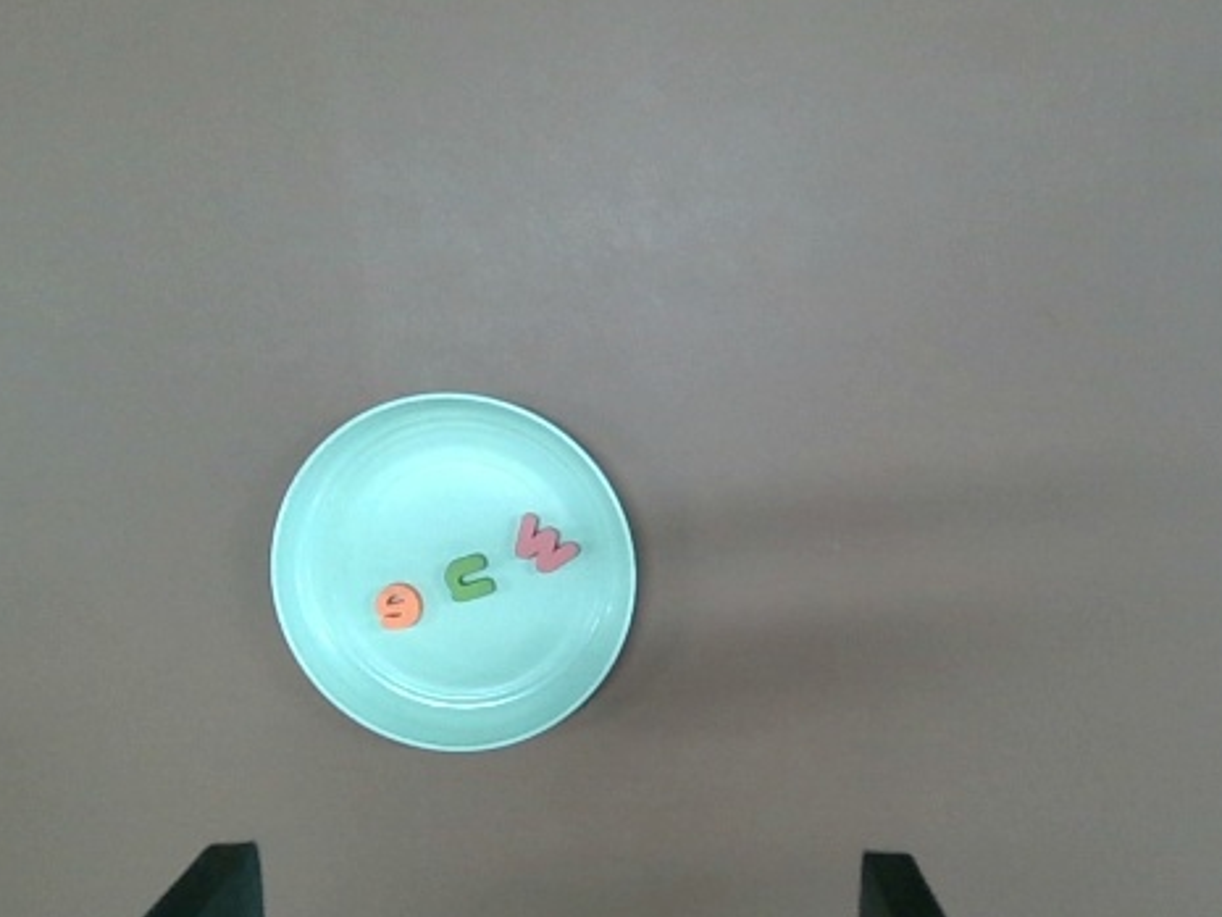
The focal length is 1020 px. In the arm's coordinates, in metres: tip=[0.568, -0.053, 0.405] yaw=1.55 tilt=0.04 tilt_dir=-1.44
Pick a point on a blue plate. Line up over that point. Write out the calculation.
Blue plate: at (453, 568)
Where the gripper would land: (638, 519)
Gap right in the image ≈ -0.102 m
Gap up in the image ≈ -0.027 m
Image right, in the arm's axes = (cos(yaw), sin(yaw)) = (cos(1.55), sin(1.55)) = (0.021, 1.000)
Image up, in the arm's axes = (-sin(yaw), cos(yaw)) = (-1.000, 0.021)
Move = gap right · image right + gap up · image up = -0.102 · (0.021, 1.000) + (-0.027) · (-1.000, 0.021) = (0.025, -0.103) m
New position = tip + move = (0.568, -0.053) + (0.025, -0.103) = (0.593, -0.156) m
Distance to move = √(0.025² + (-0.103)²) = 0.106 m
Lined up already (within 0.02 m)? 0.106 ≥ 0.02, so no
